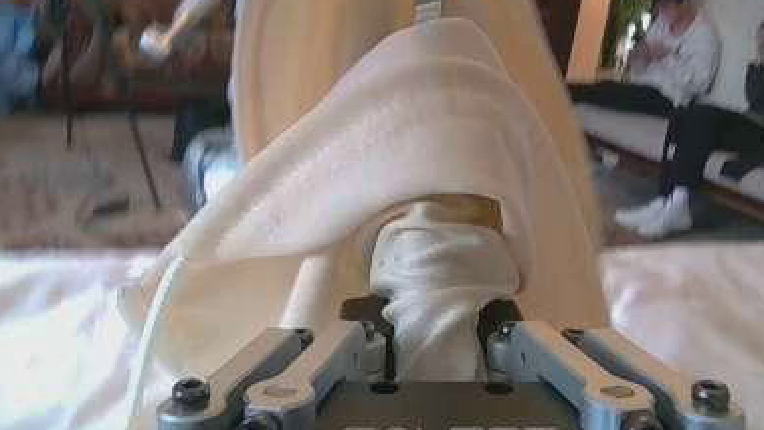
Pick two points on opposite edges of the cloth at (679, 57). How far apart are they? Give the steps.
Actual size ~ 47.6 cm
Opposite edges: (660, 91), (704, 14)
Size in the image = sqrt((704 - 660)**2 + (91 - 14)**2) = 89 px
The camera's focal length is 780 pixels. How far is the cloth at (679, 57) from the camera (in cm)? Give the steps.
Depth = focal length * actual size / size in the image = 780 * 47.6 / 89 = 417.2 cm
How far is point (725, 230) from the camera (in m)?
3.470
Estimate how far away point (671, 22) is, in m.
4.215
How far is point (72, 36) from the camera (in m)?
3.565
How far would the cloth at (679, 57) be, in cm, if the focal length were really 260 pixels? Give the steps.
Depth = focal length * actual size / size in the image = 260 * 47.6 / 89 = 139.1 cm
